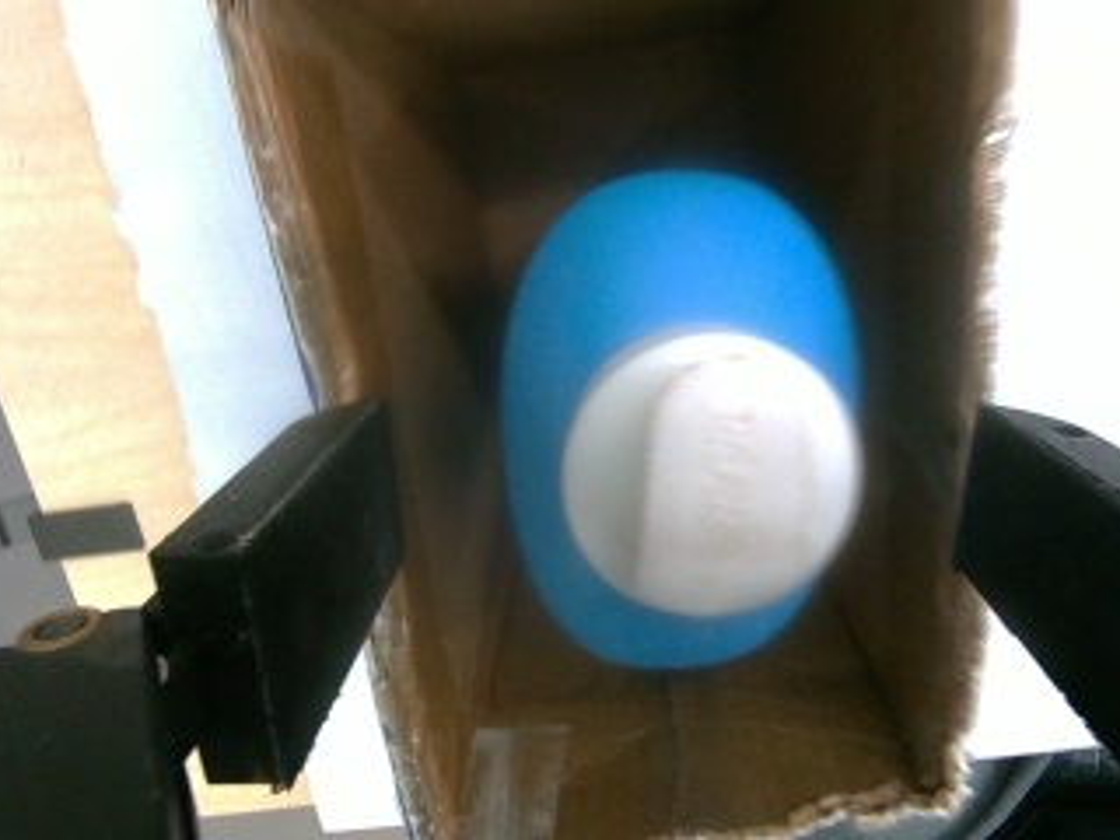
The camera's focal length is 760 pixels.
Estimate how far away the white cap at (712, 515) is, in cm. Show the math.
Real span ~ 3.2 cm
Endpoints: (712, 334), (712, 614)
Apparent span = 614 - 334 = 280 px
Depth = focal length * real span / apparent span = 760 * 3.2 / 280 = 8.7 cm
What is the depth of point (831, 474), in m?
0.081
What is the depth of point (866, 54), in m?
0.133
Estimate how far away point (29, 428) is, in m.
0.303
